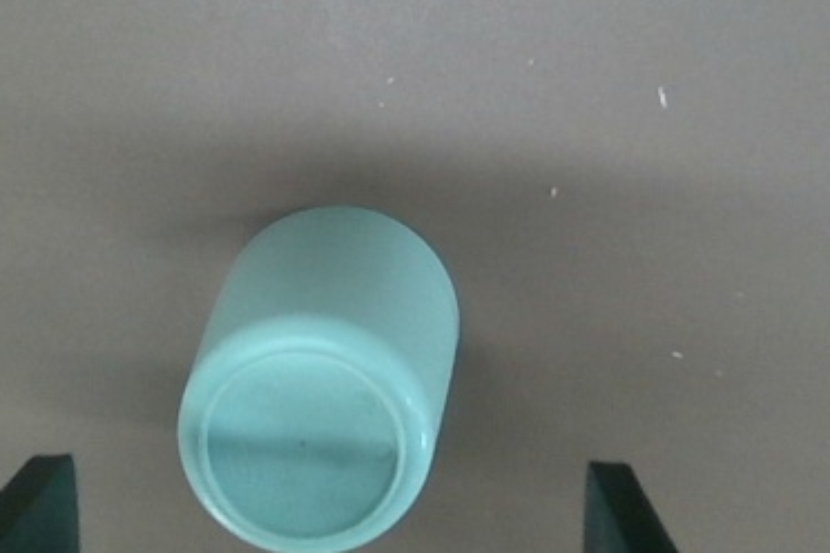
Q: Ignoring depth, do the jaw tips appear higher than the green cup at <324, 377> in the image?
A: No.
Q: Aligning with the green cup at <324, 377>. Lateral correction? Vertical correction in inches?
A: Just 0.2 inches to the left and 0.5 inches up.
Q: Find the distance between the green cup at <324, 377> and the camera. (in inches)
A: It's 7.2 inches away.
